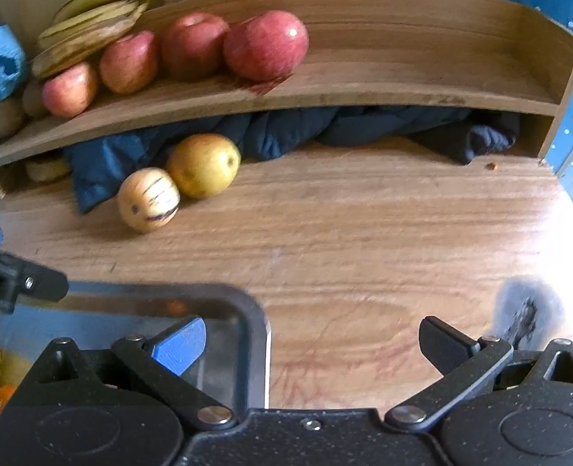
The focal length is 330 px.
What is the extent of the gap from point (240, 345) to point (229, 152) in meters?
0.14

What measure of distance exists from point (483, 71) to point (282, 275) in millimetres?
263

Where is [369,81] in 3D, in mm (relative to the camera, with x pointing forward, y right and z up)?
(243, 66, 124)

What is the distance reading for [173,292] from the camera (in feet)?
0.69

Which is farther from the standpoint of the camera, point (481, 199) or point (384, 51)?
point (384, 51)

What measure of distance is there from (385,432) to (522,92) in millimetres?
309

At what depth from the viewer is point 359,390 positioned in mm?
171

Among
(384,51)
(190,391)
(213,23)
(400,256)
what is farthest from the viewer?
(384,51)

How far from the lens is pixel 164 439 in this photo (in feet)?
0.15

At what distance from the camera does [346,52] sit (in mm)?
278

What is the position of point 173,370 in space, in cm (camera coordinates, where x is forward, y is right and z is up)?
(9.8, -3.8, -4.5)

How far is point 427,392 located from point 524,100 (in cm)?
28.2

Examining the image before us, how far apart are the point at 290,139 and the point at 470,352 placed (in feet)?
0.78

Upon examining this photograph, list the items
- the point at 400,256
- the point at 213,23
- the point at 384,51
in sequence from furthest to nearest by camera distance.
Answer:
the point at 384,51, the point at 213,23, the point at 400,256

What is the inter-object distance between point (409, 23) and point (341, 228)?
0.738 ft

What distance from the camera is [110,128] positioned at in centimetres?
26.5

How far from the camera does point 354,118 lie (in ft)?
0.89

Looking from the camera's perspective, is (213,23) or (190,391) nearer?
(190,391)

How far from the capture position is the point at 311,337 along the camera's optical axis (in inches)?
7.68

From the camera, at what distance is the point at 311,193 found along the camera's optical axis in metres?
0.27

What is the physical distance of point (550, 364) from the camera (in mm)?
61

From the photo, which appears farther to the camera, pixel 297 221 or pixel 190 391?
pixel 297 221

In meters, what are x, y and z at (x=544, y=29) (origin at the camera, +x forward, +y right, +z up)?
(0.201, 0.247, 0.204)
